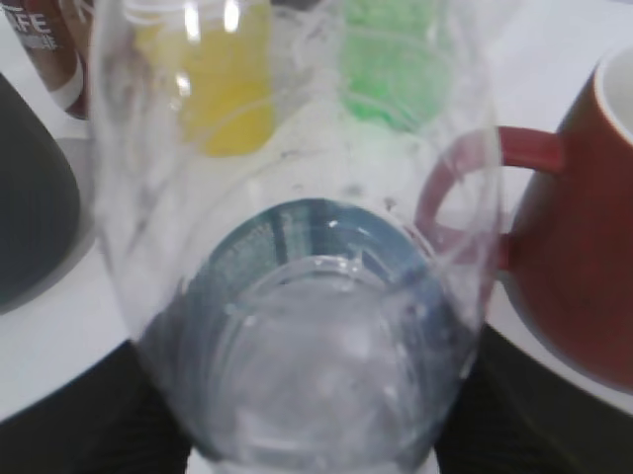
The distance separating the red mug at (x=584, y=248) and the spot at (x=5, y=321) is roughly 18.3 centimeters.
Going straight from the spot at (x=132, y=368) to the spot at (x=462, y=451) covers 5.6 centimeters.
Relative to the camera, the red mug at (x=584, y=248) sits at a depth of 12.1 centimeters.
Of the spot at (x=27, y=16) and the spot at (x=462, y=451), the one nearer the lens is the spot at (x=462, y=451).
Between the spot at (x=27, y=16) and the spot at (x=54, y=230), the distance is 9.1 centimeters.
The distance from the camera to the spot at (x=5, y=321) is 17.0 centimeters.
